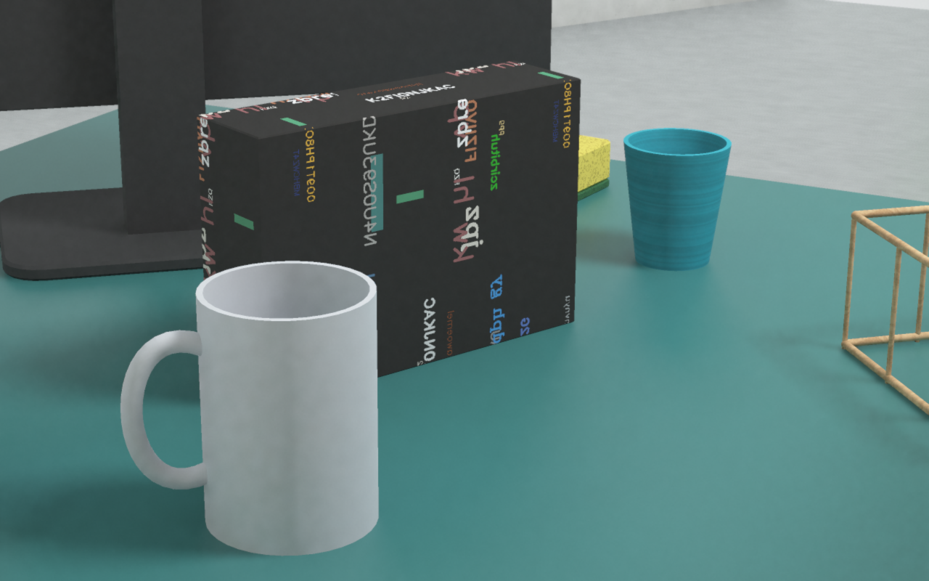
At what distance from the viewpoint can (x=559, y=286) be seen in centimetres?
113.3

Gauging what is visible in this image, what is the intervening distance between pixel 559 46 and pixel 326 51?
373.9 cm

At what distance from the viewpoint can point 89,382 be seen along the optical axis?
1.05 metres

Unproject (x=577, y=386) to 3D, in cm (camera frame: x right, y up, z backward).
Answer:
(6.2, -5.3, -105.3)

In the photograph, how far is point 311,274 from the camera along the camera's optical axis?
0.90 m

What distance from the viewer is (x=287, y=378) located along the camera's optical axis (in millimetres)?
833

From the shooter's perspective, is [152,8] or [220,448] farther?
[152,8]

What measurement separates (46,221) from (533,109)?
1.286 feet

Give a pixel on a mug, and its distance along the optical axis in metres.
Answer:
(276, 407), 0.838 metres

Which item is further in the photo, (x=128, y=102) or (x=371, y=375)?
(x=128, y=102)

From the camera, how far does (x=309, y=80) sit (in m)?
1.30

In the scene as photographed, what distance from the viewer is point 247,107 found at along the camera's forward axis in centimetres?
102.8

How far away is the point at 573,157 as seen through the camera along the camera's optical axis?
43.78 inches

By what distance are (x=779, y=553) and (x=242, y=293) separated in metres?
0.27

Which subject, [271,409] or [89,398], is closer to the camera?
[271,409]

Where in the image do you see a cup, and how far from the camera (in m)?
[675,194], 1.216 m

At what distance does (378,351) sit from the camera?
1.06m

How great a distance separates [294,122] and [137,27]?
27.3 centimetres

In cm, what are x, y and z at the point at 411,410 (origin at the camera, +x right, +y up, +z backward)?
(-2.8, -6.4, -102.0)
